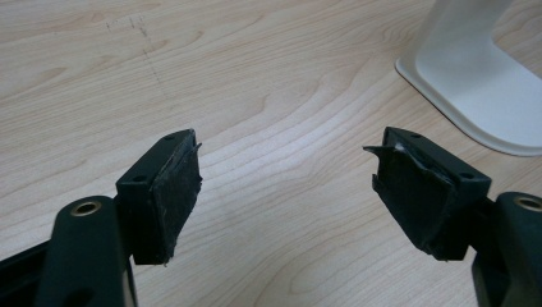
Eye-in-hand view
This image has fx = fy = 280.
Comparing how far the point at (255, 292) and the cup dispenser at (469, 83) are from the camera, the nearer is the point at (255, 292).
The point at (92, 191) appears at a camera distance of 16.9cm.
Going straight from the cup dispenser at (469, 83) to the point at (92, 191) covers 29.6cm.
